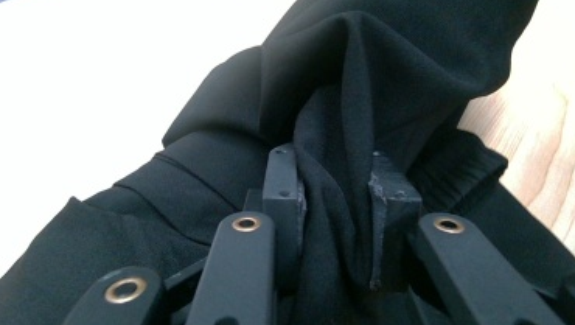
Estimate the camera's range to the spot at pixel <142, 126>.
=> Approximately 19.0 centimetres.
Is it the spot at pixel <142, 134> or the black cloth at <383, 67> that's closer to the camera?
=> The closer one is the black cloth at <383, 67>.
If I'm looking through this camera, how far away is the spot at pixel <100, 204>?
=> Looks like 11.9 centimetres.
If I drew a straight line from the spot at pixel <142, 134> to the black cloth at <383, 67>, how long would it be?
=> Around 13.9 centimetres.
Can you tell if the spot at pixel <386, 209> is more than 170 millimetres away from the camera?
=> No
